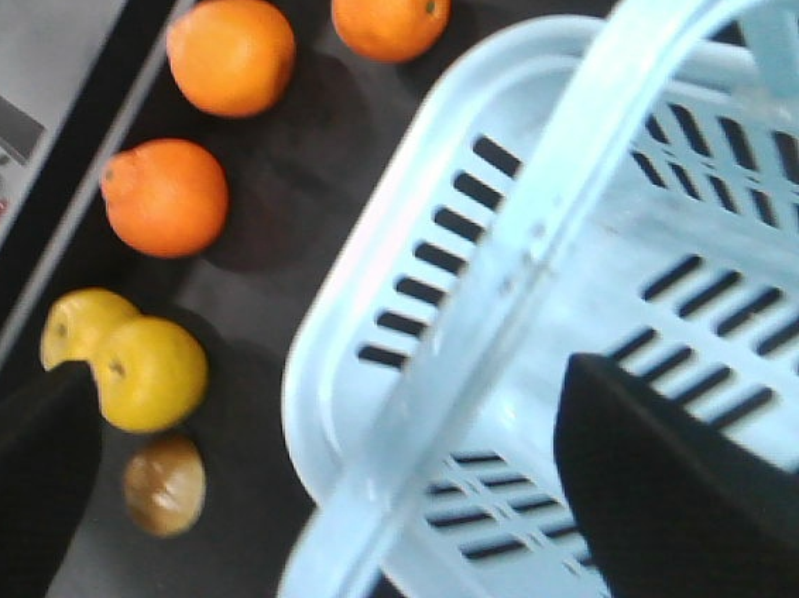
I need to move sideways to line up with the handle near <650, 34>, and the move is 0.05 m to the right.
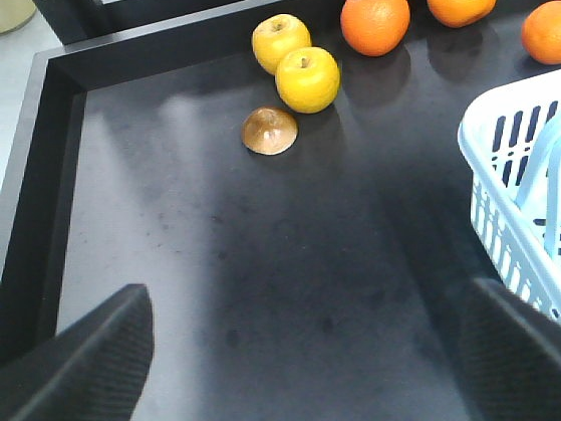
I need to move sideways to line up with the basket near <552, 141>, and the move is 0.15 m to the right.
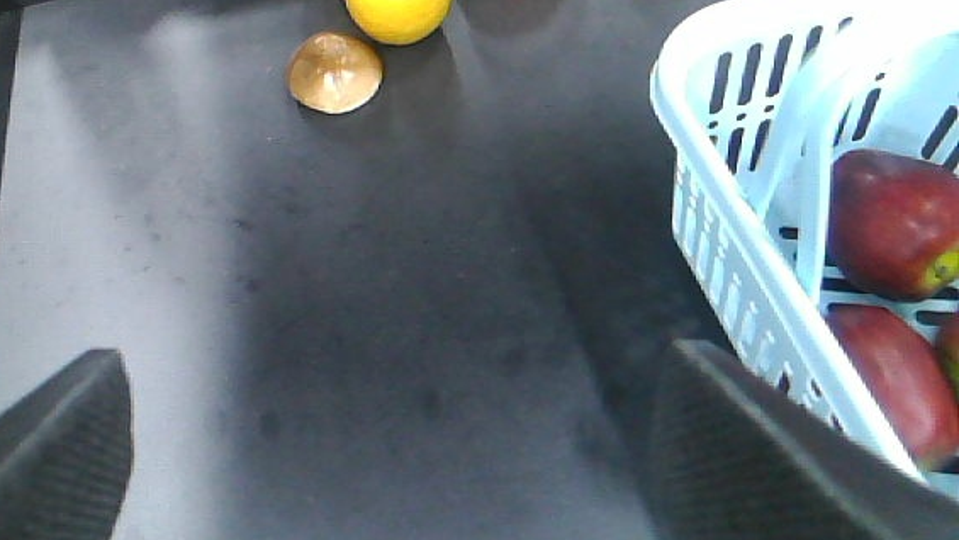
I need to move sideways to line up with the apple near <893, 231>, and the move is 0.26 m to the right.
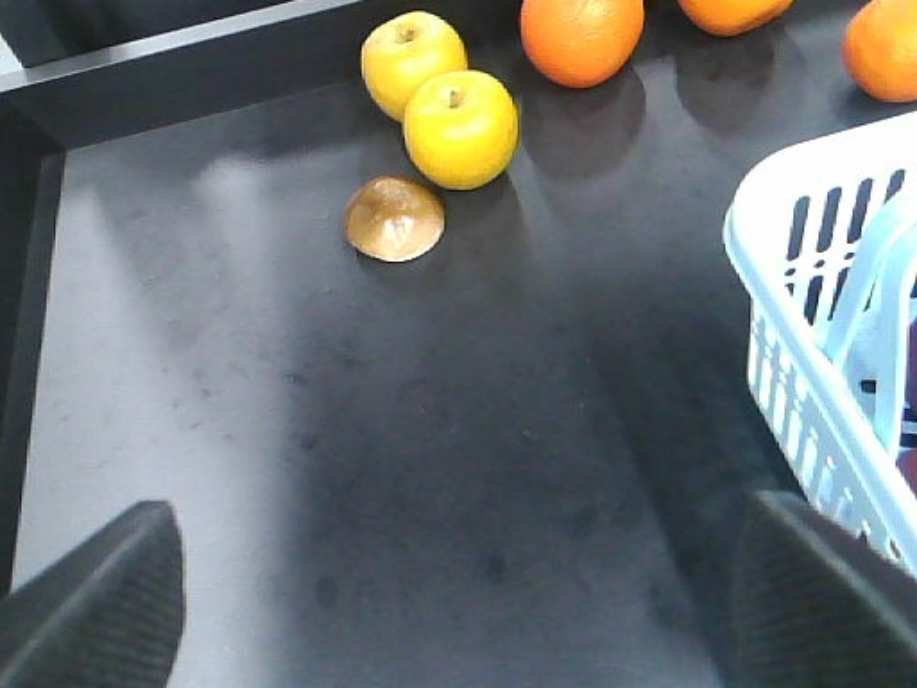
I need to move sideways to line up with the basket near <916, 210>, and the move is 0.16 m to the right.
